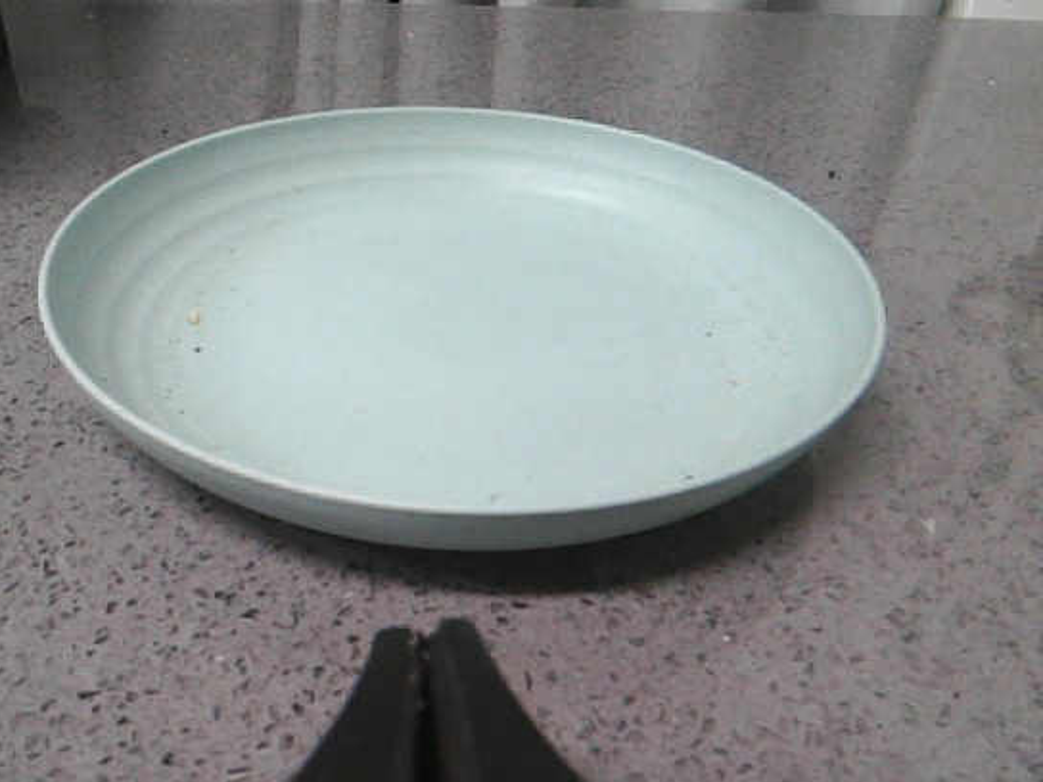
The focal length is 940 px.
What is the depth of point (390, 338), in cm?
25.2
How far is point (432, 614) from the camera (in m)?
0.181
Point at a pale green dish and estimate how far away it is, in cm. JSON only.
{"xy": [418, 326], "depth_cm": 25.7}
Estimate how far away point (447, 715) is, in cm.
9.0
